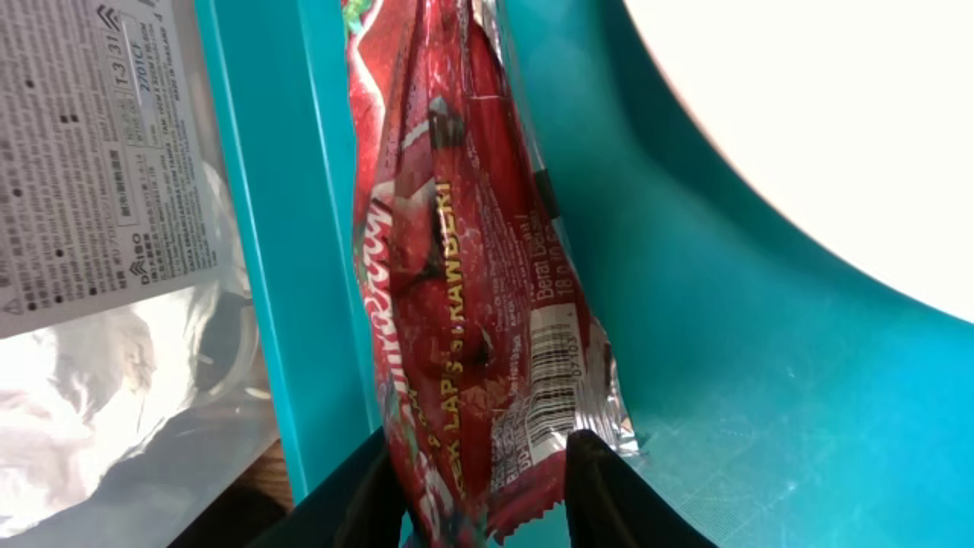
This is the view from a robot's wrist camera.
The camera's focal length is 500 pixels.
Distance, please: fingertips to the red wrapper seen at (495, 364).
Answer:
2.7 centimeters
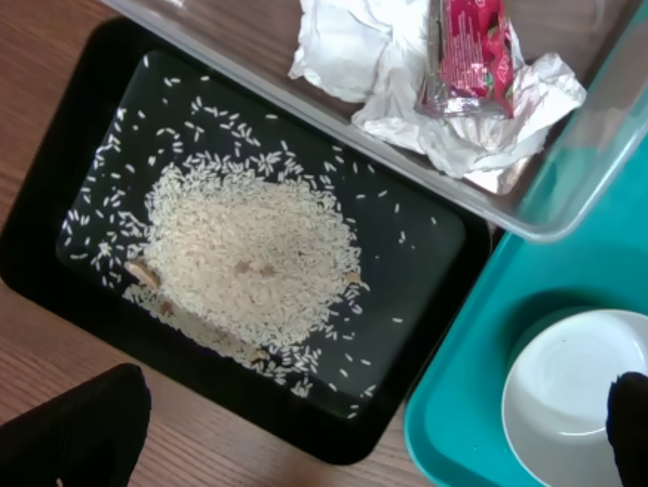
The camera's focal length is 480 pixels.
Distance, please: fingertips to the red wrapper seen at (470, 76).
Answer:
20.2 centimeters
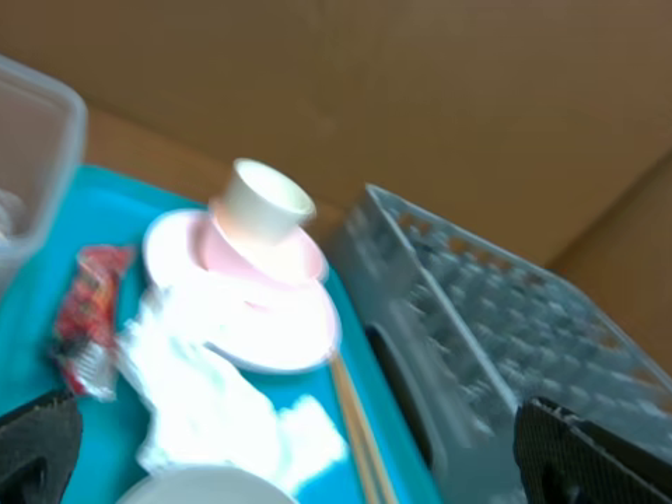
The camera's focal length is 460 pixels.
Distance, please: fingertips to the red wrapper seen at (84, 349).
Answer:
20.3 centimeters
